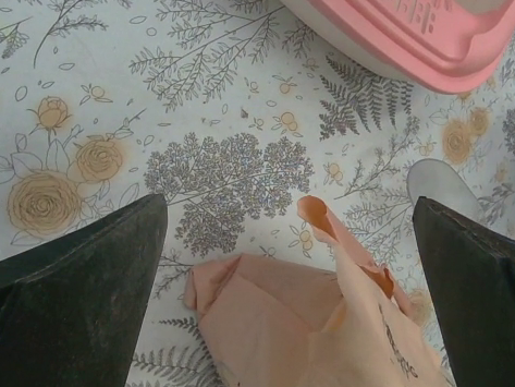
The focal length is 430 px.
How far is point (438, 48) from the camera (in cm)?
29.5
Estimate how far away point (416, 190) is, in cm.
39.9
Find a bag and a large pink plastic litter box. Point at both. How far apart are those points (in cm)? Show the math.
Bag: pixel (282, 321), depth ≈ 24.2 cm
Large pink plastic litter box: pixel (434, 26), depth ≈ 29.6 cm
Gap across the image ≈ 21.1 cm
Depth gap = 29.6 - 24.2 = 5.4 cm
Total distance = √(gap across the image² + depth gap²) = √(21.1² + 5.4²) = 21.8 cm
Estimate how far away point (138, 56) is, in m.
0.288
